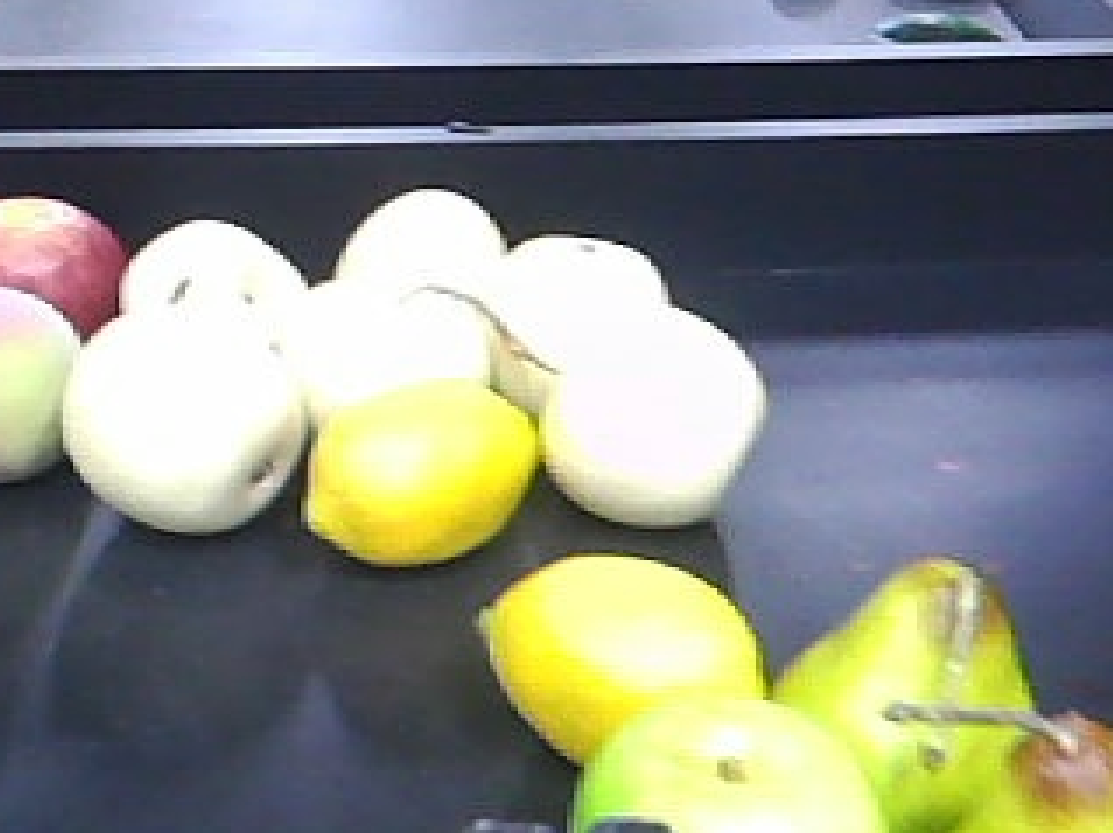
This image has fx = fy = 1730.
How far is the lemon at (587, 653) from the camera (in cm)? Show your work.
True size: about 7.2 cm
Edges: (503, 685), (729, 601)
Apparent size = sqrt((729 - 503)^2 + (685 - 601)^2) = 241 px
Distance = focal length * true size / apparent size = 1730 * 7.2 / 241 = 51.7 cm
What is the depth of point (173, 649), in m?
0.587
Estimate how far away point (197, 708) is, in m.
0.559
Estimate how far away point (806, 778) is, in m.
0.424
